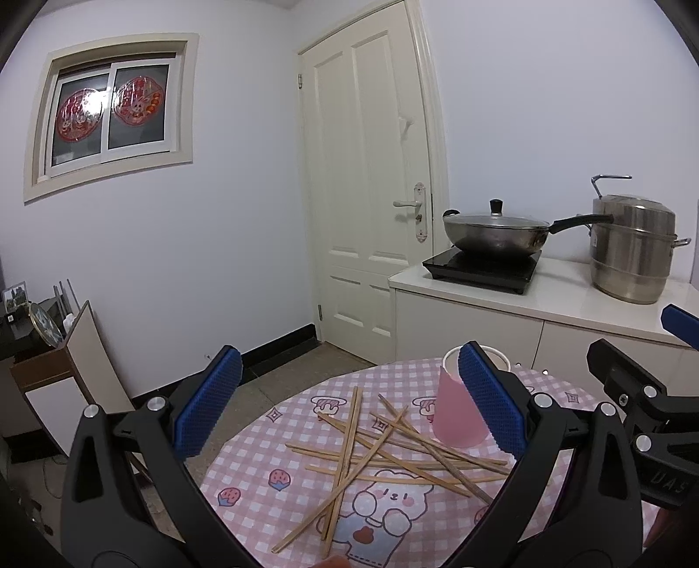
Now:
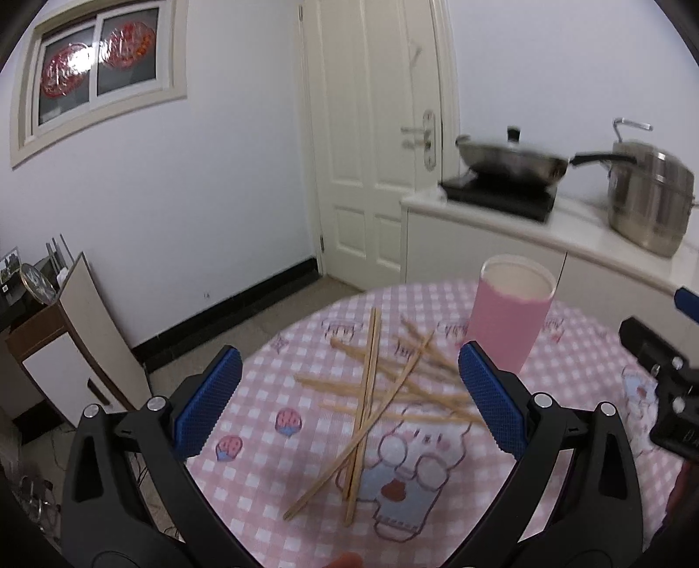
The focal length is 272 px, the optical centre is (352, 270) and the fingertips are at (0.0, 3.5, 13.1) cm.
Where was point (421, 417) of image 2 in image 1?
[391, 479]
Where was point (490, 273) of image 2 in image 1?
[450, 362]
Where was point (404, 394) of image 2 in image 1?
[378, 460]
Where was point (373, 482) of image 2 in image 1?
[347, 528]
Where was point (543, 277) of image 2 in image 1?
[503, 361]
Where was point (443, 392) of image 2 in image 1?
[412, 459]
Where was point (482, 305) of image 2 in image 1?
[444, 390]
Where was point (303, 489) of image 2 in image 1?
[289, 530]
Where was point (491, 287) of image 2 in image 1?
[450, 375]
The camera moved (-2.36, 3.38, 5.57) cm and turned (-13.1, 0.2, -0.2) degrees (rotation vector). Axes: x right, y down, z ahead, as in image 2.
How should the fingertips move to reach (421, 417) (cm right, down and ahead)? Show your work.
Match in image 1: (391, 479)
Lens distortion: significant, but it mostly cancels in the depth
Corrected for the turn = (391, 479) rotated by (13.1, -0.2, 0.2) degrees = (385, 394)
Disparity in x = 385 - 421 = -36 px
Pixels from centre = 385 - 352 = 33 px
Depth = (focal length * move right - pixels from centre * move ahead) / disparity = (272 * (-2.36) - 33 * 5.57) / (-36) = (-641.92 - 183.81) / (-36) = -825.73 / (-36) = 22.9 cm
Right of the camera ≈ 6.7 cm
Down from the camera ≈ 14.2 cm
From the fingertips = (right, down, depth) - fingertips = (6.7, 14.2, 22.9) - (0.0, 3.5, 13.1) = (6.7, 10.7, 9.8) cm
Is that point where the fingertips would close? no
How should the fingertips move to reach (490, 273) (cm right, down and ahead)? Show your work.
Match in image 1: (450, 362)
Lens distortion: small
Corrected for the turn = (450, 362) rotated by (13.1, -0.2, 0.2) degrees = (444, 297)
Disparity in x = 444 - 490 = -46 px
Pixels from centre = 444 - 352 = 92 px
Depth = (focal length * move right - pixels from centre * move ahead) / disparity = (272 * (-2.36) - 92 * 5.57) / (-46) = (-641.92 - 512.44) / (-46) = -1154.36 / (-46) = 25.1 cm
Right of the camera ≈ 14.1 cm
Down from the camera ≈ 0.3 cm
From the fingertips = (right, down, depth) - fingertips = (14.1, 0.3, 25.1) - (0.0, 3.5, 13.1) = (14.1, -3.2, 12.0) cm
Is that point where the fingertips would close? no
